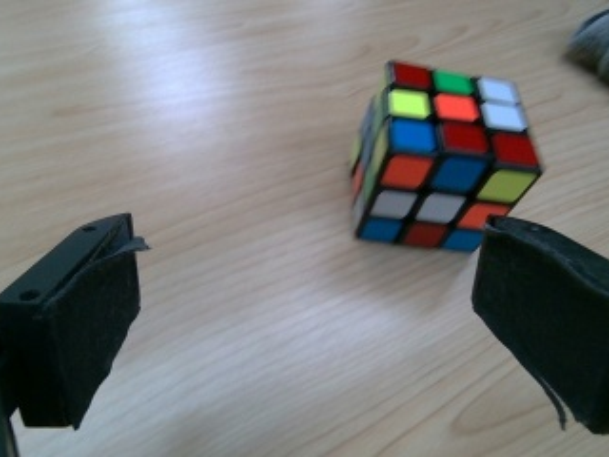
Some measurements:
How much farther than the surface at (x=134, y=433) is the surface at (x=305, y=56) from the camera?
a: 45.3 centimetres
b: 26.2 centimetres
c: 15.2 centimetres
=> c
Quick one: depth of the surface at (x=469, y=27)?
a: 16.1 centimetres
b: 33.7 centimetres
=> b
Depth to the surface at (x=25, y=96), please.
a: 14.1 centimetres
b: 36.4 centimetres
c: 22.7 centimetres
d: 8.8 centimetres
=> c
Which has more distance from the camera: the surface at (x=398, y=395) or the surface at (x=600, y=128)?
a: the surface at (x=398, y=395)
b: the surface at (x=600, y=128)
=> b
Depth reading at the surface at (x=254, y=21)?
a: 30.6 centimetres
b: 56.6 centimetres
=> a
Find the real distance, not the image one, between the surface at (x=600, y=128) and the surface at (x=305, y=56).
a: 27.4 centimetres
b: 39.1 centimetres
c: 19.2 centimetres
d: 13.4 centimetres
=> c
